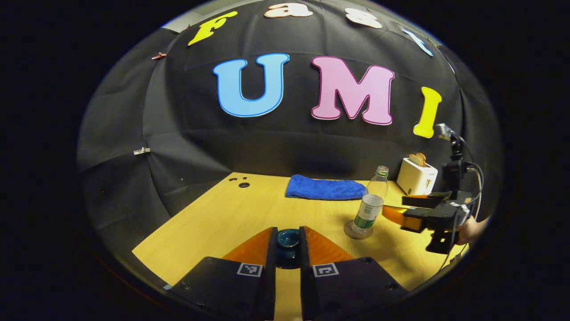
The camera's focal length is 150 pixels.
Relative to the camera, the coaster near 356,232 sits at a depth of 33.8 centimetres.
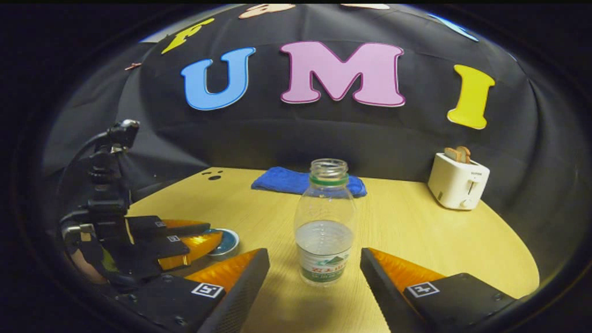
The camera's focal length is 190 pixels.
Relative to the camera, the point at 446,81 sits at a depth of 36.2 centimetres.
